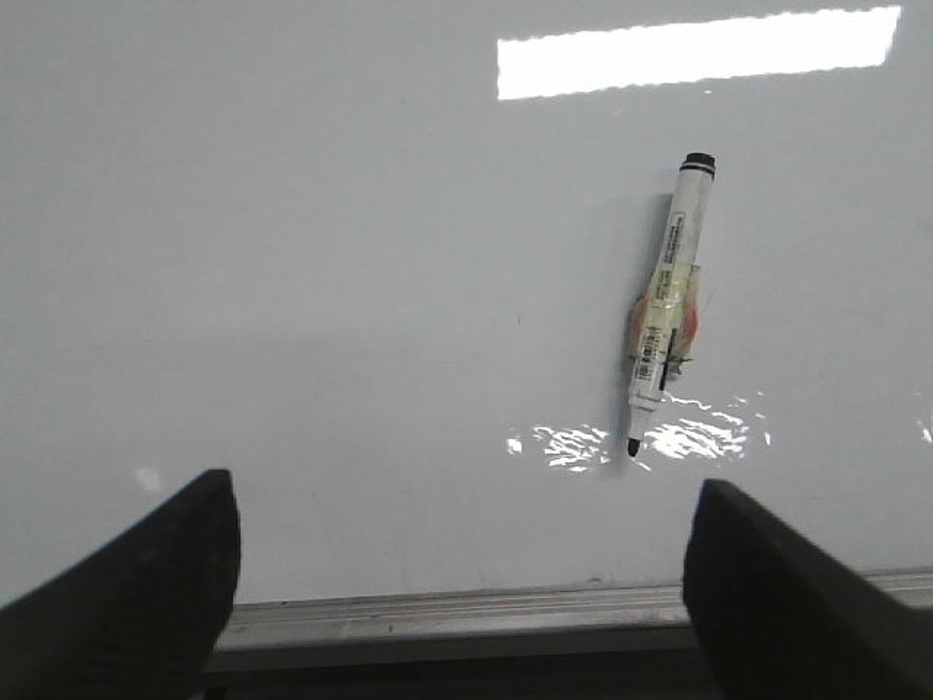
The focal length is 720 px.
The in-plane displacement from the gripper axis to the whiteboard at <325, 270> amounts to 0.064 m left and 0.025 m down.
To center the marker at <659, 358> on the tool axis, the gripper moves 0.086 m right and 0.052 m down.
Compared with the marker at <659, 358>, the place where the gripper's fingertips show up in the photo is lower.
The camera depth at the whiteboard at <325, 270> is 0.340 m.
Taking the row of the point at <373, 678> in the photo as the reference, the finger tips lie above it.
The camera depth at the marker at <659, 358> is 0.311 m.
